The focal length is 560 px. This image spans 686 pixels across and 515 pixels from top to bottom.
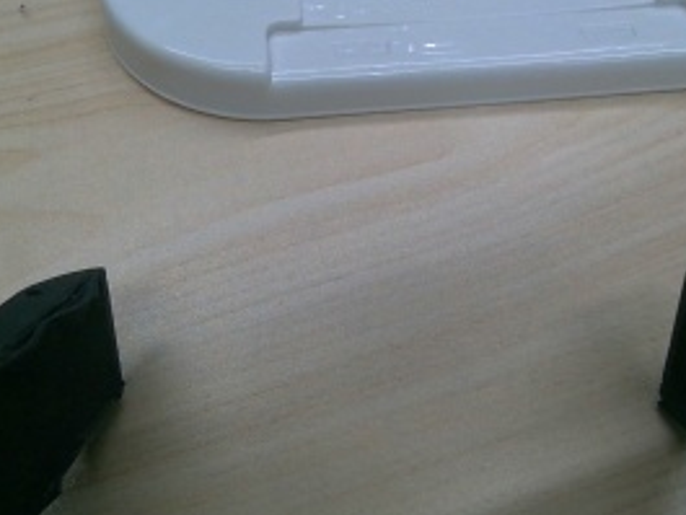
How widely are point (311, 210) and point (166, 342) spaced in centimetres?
3.7

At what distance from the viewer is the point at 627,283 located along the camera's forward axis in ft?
0.348

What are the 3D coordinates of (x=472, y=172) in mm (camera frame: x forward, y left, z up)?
(117, -27, 18)

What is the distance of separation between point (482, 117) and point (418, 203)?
27 millimetres

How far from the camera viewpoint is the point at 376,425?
9.4 centimetres

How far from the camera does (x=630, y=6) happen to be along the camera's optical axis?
0.123 metres

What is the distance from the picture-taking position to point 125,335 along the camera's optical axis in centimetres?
10.1

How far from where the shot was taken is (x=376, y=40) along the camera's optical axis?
11.8cm

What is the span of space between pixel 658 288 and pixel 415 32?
0.071m

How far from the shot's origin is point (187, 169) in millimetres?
117

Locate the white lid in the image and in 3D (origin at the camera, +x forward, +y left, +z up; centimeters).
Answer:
(467, 32), at (12.0, -2.6, 4.8)

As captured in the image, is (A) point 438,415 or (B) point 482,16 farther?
(B) point 482,16

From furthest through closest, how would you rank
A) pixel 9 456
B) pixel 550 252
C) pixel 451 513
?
pixel 550 252 → pixel 451 513 → pixel 9 456

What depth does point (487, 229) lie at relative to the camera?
11.1 centimetres

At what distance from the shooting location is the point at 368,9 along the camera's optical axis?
12.4cm

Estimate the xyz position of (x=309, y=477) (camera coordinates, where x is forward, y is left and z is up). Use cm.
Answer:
(9.0, 0.5, -3.6)

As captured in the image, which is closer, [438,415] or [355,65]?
[438,415]

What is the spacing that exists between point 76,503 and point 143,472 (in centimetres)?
1.1
